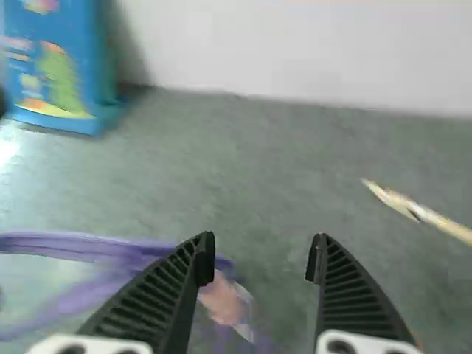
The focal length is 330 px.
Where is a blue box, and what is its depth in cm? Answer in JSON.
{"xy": [55, 66], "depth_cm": 47.3}
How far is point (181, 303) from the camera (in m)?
0.092
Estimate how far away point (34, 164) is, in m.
0.462
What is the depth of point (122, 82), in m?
0.550
